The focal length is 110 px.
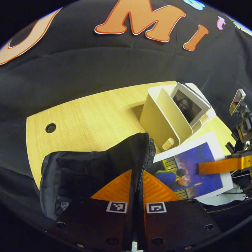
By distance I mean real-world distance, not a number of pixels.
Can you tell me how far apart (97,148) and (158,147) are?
0.785 ft

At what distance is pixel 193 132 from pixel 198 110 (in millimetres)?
152

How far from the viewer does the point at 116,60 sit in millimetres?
423

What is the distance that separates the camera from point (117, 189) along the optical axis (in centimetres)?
9.0

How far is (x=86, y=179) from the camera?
276 millimetres

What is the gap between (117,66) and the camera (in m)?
0.463

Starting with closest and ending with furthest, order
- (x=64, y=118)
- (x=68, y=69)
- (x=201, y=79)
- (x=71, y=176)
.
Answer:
(x=71, y=176)
(x=68, y=69)
(x=64, y=118)
(x=201, y=79)

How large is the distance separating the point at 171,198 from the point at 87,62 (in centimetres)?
51.6

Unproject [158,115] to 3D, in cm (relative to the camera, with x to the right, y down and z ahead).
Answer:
(10.7, -4.2, 35.8)

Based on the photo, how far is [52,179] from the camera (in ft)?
0.809

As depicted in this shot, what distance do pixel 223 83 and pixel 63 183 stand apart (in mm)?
1459

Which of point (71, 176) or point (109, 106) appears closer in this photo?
point (71, 176)

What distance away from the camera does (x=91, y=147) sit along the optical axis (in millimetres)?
392

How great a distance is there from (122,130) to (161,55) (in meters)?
0.516

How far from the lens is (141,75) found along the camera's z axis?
597 millimetres

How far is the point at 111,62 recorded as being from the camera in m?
0.426

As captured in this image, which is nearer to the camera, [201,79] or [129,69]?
[129,69]

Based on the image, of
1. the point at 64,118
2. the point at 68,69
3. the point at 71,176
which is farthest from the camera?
the point at 64,118

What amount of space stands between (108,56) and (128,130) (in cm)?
37.5

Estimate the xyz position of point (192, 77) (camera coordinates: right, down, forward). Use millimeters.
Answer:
(623, -535, 842)

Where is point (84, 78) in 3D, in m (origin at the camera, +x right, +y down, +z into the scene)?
(-0.194, -0.245, 0.445)

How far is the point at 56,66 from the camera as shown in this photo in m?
0.309

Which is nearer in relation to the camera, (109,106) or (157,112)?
(157,112)
